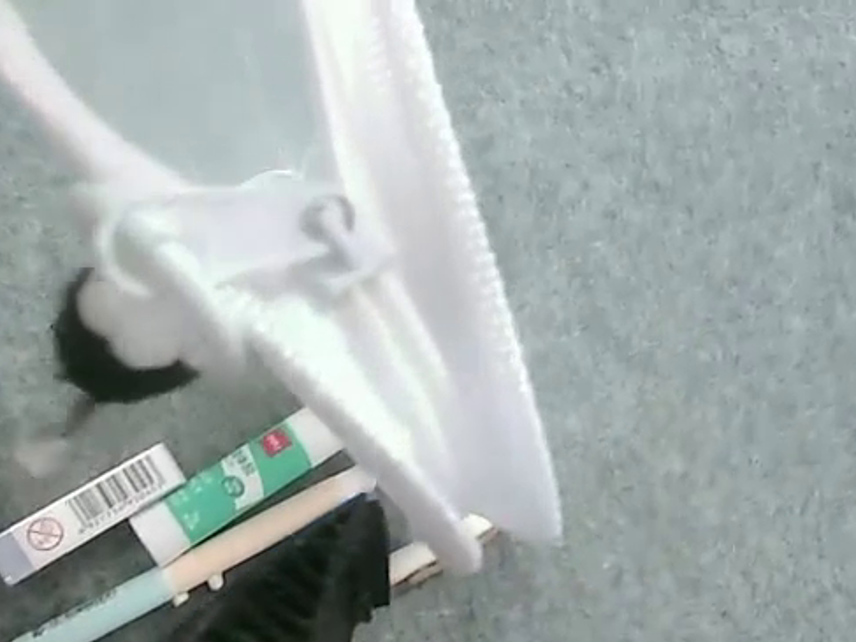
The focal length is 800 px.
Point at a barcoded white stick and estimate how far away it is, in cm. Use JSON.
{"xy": [83, 514], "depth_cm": 24.3}
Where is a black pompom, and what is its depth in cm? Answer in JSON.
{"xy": [95, 366], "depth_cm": 26.2}
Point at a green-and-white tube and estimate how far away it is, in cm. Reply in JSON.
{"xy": [241, 484], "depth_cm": 26.3}
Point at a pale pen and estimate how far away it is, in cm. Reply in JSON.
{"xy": [164, 590], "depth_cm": 25.6}
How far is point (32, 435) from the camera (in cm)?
25.4
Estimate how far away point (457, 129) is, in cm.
31.8
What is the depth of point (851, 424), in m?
0.388
